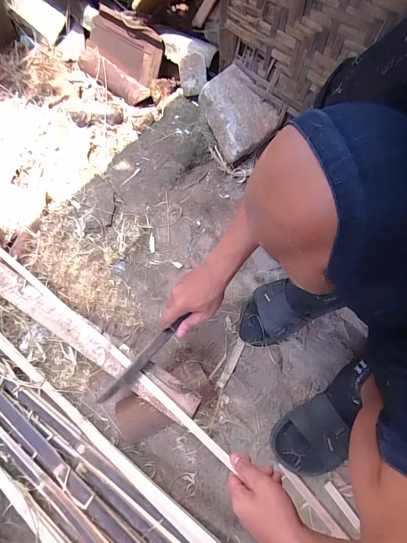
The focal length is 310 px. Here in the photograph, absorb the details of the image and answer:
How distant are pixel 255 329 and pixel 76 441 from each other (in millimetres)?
393

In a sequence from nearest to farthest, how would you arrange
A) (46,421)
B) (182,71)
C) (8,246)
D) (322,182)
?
(322,182) < (46,421) < (8,246) < (182,71)

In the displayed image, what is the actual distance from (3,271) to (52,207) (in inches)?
7.78

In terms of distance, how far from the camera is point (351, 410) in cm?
54.9

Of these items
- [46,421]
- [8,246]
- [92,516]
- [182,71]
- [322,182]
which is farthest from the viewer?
[182,71]

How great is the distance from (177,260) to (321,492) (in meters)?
0.522

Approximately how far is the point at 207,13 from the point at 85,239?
25.84 inches

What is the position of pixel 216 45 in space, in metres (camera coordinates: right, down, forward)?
(0.036, -0.630, 0.835)

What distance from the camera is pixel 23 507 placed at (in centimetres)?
57.1

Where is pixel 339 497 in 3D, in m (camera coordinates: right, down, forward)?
(0.238, 0.394, 0.555)

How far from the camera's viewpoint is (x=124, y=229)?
72.1 centimetres

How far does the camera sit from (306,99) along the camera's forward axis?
71.0 cm

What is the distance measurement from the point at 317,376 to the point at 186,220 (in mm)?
455

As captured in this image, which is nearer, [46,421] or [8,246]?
[46,421]

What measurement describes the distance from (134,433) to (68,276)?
0.360 metres

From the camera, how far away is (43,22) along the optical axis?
0.993 meters

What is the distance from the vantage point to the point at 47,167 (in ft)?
2.835

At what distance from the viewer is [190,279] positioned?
0.525 meters

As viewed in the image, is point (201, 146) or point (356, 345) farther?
point (201, 146)

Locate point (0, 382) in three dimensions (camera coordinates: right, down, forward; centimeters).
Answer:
(-39.8, 21.6, 62.4)

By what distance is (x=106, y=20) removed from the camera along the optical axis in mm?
898

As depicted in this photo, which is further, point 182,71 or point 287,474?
point 182,71

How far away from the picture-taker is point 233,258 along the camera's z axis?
1.631 ft
